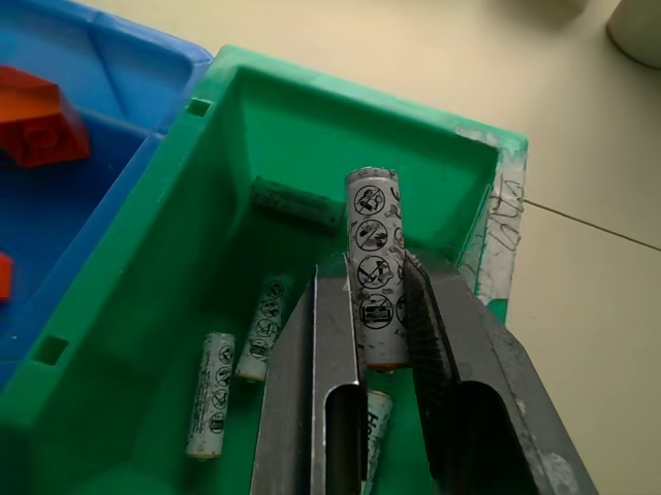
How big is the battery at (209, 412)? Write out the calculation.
Real size ≈ 4.6 cm
Opposite edges: (202, 458), (222, 333)
Size in the image = √((222 - 202)² + (458 - 333)²) = 127 px
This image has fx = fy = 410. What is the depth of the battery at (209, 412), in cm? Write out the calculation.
Distance = focal length × real size / size in the image = 410 × 4.6 / 127 = 14.9 cm
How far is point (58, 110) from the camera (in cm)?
17.8
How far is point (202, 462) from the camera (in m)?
0.158
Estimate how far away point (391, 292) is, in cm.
8.8
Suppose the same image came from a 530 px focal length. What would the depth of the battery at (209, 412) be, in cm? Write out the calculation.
Distance = focal length × real size / size in the image = 530 × 4.6 / 127 = 19.2 cm
